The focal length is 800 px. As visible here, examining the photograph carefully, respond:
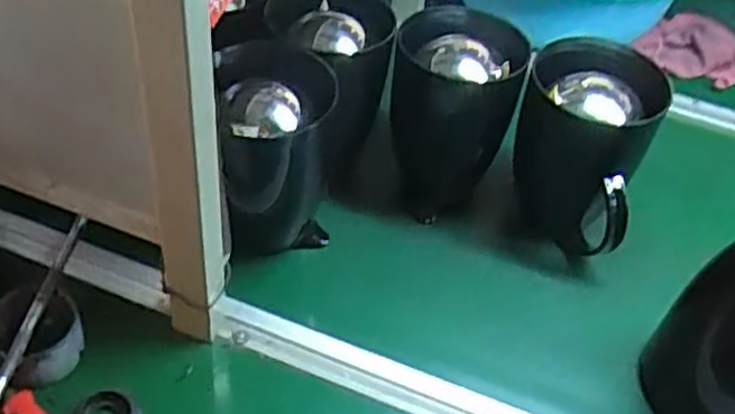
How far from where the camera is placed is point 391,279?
0.847 m

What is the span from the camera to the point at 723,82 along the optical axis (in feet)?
3.673

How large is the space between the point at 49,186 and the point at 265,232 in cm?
20.4

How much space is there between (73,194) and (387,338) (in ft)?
1.113

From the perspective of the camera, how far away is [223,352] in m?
0.719

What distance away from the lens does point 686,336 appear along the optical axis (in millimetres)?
711

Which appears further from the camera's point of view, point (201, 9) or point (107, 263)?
point (107, 263)

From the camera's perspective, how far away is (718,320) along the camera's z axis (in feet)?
2.209

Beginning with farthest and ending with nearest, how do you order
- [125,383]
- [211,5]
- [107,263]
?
[107,263], [125,383], [211,5]

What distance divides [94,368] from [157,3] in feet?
1.111

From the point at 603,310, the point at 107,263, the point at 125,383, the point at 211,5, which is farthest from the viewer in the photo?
the point at 603,310

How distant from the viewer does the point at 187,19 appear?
1.791 feet

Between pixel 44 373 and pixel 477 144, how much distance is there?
0.463 m

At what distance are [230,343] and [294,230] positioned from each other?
133mm

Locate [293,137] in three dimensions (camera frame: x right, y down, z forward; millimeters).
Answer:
(-63, -60, 682)

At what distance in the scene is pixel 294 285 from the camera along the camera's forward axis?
80.3 cm

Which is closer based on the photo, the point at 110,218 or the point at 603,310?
the point at 110,218

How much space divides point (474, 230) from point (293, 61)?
0.919 ft

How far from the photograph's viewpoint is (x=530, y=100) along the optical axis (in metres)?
0.767

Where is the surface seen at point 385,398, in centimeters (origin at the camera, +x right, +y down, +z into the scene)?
(1.6, 17.3, 72.0)

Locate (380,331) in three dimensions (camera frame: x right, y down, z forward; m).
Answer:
(0.014, 0.129, 0.825)

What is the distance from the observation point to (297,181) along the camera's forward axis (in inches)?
29.06

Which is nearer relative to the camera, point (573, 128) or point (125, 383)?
point (125, 383)
